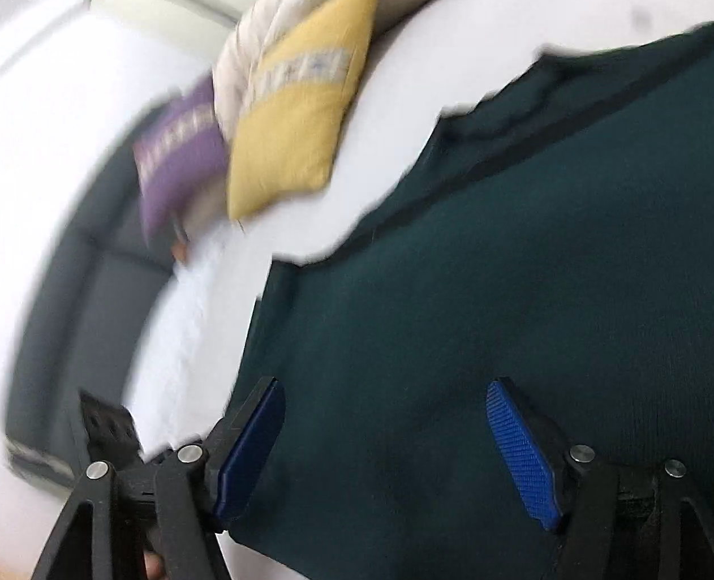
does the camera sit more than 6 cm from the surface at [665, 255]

Yes

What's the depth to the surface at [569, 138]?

13.6 cm

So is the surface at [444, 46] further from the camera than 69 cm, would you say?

No

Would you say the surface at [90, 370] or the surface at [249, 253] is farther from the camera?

The surface at [90, 370]

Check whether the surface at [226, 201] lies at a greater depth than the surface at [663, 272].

Yes

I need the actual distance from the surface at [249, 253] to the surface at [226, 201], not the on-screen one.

41.4 cm

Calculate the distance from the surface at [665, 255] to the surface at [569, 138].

8.0 cm

